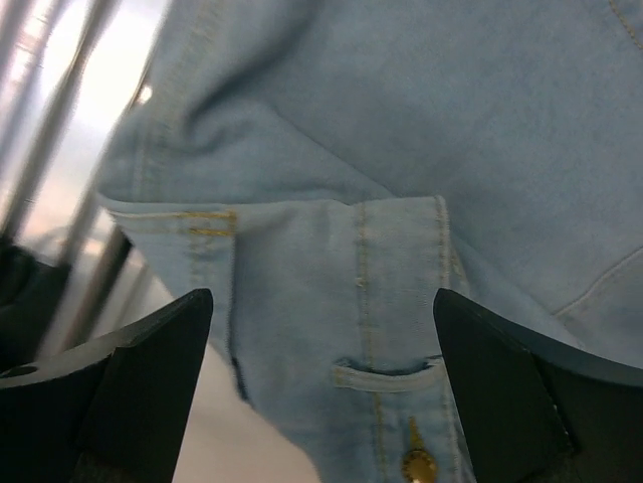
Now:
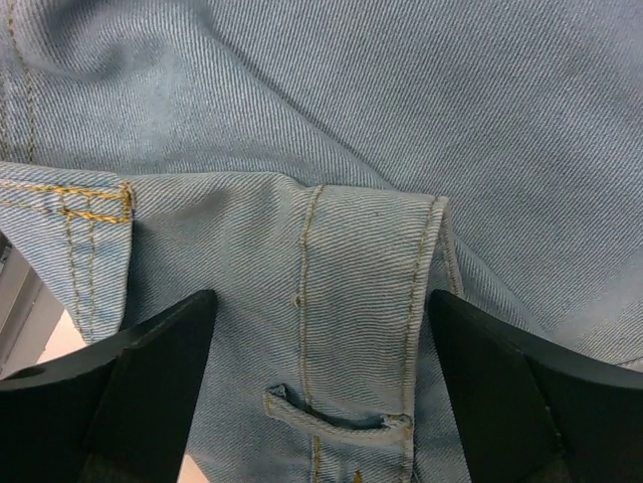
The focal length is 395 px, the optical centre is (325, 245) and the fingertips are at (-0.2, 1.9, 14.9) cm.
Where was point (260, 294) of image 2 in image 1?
[329, 282]
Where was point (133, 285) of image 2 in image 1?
[238, 281]
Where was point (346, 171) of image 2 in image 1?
[371, 193]
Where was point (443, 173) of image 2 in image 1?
[430, 185]
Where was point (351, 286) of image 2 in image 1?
[393, 268]
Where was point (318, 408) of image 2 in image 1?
[377, 365]
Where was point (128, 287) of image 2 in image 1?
[234, 283]
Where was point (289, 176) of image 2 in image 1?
[335, 200]
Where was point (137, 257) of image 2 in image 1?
[239, 260]
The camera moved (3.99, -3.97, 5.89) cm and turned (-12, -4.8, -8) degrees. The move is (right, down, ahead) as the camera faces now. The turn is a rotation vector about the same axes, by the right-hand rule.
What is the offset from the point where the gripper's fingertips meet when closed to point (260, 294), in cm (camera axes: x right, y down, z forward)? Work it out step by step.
Match in image 1: (329, 282)
Lens distortion: small
Corrected for the turn = (329, 282) rotated by (12, 4.8, 8) degrees = (363, 202)
Disparity in x = 363 - 260 = 103 px
Pixels from centre = 363 - 325 = 38 px
Depth = (focal length × move right - pixels from centre × move ahead) / disparity = (395 × 3.99 - 38 × 5.89) / 103 = (1576.05 - 223.82) / 103 = 1352.23 / 103 = 13.1 cm
Right of the camera = (x - centre x) × depth / focal length = (260 - 325) × 13.1 / 395 = -2.2 cm
Down from the camera = (y - centre y) × depth / focal length = (294 - 245) × 13.1 / 395 = 1.6 cm
Offset = (right, down, depth) - fingertips = (-2.2, 1.6, 13.1) - (-0.2, 1.9, 14.9) = (-2.0, -0.3, -1.8) cm
Between the fingers? maybe
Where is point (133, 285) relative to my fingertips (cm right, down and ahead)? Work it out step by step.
Match in image 1: (238, 281)
Lens distortion: small
Corrected for the turn = (238, 281) rotated by (12, 4.8, 8) degrees = (273, 188)
Disparity in x = 273 - 133 = 140 px
Pixels from centre = 273 - 325 = -52 px
Depth = (focal length × move right - pixels from centre × move ahead) / disparity = (395 × 3.99 - (-52) × 5.89) / 140 = (1576.05 - (-306.28)) / 140 = 1882.33 / 140 = 13.4 cm
Right of the camera = (x - centre x) × depth / focal length = (133 - 325) × 13.4 / 395 = -6.5 cm
Down from the camera = (y - centre y) × depth / focal length = (285 - 245) × 13.4 / 395 = 1.4 cm
Offset = (right, down, depth) - fingertips = (-6.5, 1.4, 13.4) - (-0.2, 1.9, 14.9) = (-6.3, -0.5, -1.5) cm
Between the fingers? no
